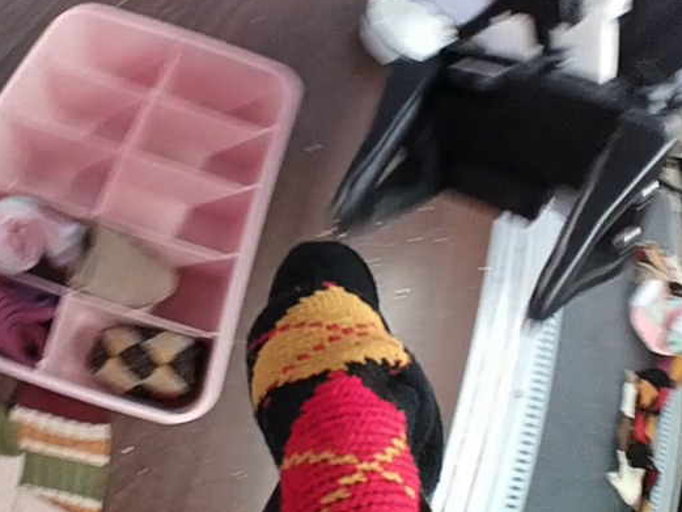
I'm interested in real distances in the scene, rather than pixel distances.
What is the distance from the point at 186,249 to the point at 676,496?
88.0 centimetres

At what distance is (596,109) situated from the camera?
5.31 inches

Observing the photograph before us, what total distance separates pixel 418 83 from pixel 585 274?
3.97 inches

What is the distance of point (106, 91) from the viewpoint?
1.076 ft

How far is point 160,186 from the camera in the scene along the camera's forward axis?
1.164ft

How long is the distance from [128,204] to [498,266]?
418 mm

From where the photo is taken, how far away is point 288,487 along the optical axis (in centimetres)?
6.5

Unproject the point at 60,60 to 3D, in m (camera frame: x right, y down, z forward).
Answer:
(-0.265, -0.185, 0.332)

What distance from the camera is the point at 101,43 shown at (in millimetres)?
348

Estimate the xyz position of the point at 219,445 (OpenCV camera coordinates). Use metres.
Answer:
(-0.102, 0.158, 0.336)

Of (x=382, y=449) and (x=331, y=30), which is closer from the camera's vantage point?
(x=382, y=449)

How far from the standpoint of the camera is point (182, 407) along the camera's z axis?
0.910ft

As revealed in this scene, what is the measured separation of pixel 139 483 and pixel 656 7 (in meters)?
0.457

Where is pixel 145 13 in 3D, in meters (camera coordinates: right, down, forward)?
(-0.230, -0.285, 0.432)

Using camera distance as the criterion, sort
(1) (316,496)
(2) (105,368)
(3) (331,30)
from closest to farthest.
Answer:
(1) (316,496)
(2) (105,368)
(3) (331,30)

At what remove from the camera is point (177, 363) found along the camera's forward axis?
0.920 ft

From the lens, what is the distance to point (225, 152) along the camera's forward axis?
0.394 metres

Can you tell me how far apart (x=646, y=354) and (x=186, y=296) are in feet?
2.297

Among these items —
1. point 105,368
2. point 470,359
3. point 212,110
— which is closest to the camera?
point 105,368

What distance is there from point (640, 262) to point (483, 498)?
0.513 m

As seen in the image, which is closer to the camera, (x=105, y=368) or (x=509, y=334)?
(x=105, y=368)

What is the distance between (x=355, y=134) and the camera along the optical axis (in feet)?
1.617

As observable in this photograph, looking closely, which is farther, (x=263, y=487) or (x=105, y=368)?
(x=263, y=487)
